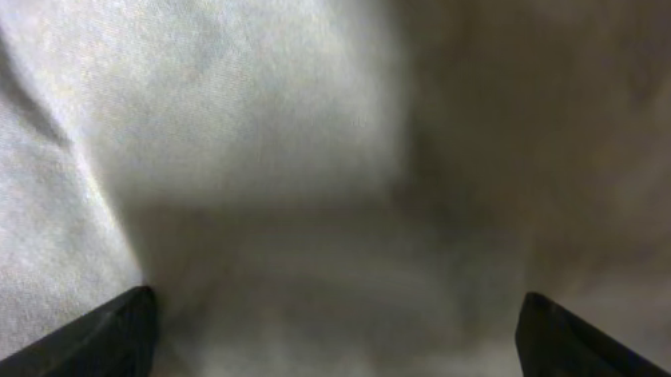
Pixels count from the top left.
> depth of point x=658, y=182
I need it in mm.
113
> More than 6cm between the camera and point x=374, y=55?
Yes
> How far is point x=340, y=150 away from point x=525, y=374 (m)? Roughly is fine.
0.06
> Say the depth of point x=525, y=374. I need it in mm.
94
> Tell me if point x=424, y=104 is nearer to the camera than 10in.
Yes
